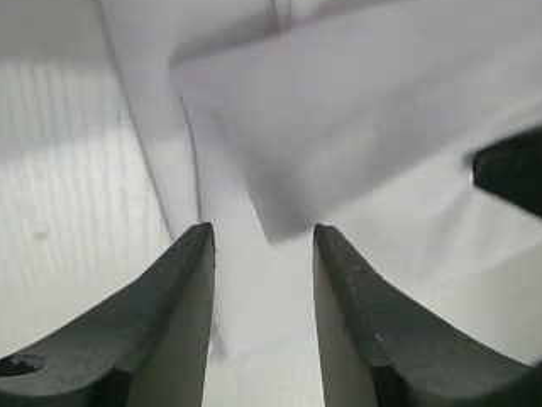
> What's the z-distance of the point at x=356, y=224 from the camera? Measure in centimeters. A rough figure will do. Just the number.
23
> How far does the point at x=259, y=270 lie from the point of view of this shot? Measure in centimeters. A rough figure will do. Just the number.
24
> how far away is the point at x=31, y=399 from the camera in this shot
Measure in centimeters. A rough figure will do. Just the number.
4
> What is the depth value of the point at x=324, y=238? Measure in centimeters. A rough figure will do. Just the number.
13
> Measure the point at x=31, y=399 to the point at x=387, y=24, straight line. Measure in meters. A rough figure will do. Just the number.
0.15
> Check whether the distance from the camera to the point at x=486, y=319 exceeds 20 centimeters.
yes
